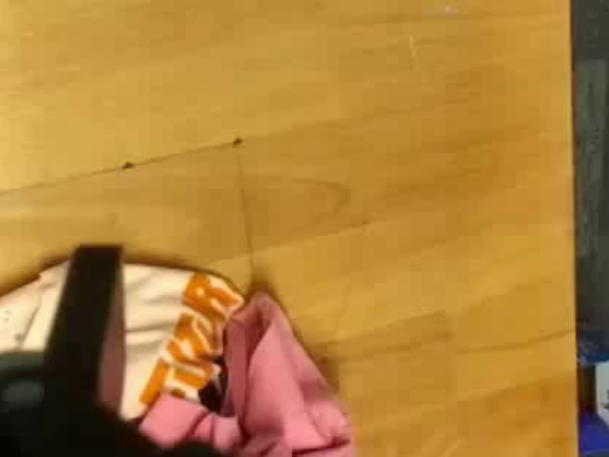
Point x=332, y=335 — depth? 28.7 in
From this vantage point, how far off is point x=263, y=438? 25.6 in
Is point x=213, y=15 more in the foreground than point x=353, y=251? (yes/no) yes
